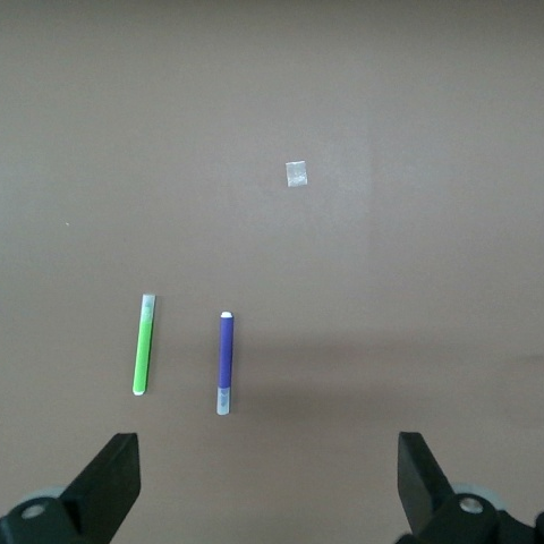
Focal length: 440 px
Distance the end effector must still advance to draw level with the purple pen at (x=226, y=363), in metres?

0.396 m

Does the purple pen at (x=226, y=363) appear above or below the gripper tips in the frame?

Above

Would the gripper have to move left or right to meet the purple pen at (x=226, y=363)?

Left

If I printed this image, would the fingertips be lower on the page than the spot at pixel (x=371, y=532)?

No

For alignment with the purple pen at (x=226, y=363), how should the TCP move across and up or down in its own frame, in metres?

0.082 m left, 0.084 m down

